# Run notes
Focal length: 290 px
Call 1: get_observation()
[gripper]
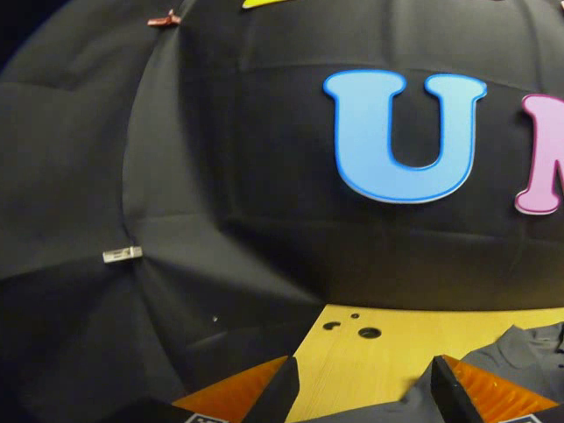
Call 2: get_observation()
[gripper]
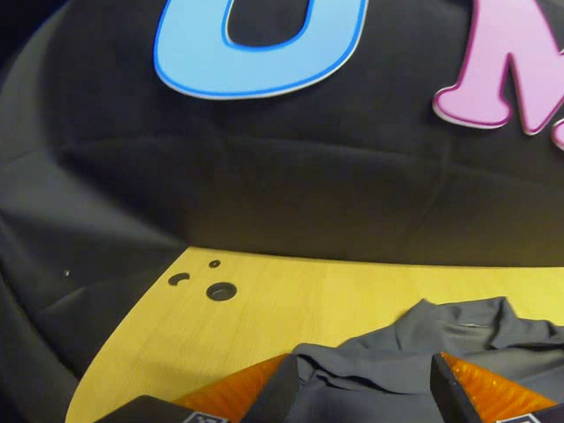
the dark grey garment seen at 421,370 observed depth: 258 mm
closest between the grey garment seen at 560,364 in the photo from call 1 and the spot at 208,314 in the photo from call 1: the grey garment seen at 560,364 in the photo from call 1
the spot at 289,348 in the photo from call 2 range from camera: 324 mm
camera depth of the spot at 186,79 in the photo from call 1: 636 mm
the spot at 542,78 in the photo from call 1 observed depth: 344 mm
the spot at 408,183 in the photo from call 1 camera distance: 513 mm
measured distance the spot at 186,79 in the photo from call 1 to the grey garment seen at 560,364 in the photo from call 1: 1121 mm
